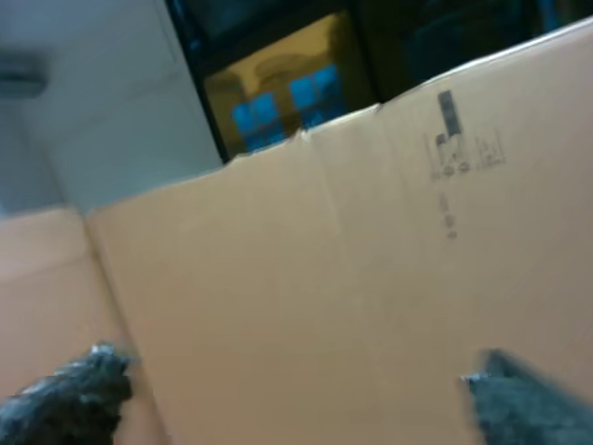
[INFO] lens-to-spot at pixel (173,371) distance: 1.1 m.
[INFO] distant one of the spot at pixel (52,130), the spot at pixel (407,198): The spot at pixel (52,130).
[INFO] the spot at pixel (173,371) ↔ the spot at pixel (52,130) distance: 3.5 m.
